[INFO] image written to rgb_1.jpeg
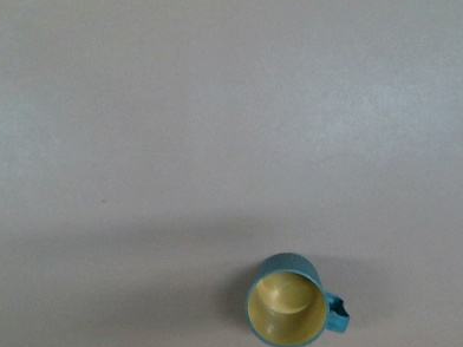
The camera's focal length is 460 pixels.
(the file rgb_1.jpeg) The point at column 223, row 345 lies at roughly 54.7 centimeters from the camera.
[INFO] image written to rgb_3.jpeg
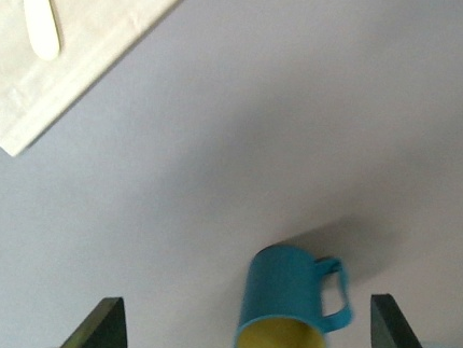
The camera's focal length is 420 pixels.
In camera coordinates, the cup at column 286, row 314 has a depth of 33.7 centimeters.
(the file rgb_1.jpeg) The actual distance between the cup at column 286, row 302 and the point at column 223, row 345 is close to 9.6 centimeters.
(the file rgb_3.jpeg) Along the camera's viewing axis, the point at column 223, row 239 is 43.7 centimeters out.
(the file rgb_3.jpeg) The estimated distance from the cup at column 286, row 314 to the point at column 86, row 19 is 28.4 centimeters.
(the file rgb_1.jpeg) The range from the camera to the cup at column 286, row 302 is 53.1 centimeters.
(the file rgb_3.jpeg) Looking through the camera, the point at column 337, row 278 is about 43.4 centimeters away.
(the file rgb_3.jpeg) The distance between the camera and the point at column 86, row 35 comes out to 34.6 centimeters.
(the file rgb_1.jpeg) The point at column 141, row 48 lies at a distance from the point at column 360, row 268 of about 36.2 centimeters.
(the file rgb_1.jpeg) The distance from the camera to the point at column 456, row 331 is 51.1 centimeters.
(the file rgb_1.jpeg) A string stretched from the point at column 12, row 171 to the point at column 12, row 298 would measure 15.8 centimeters.
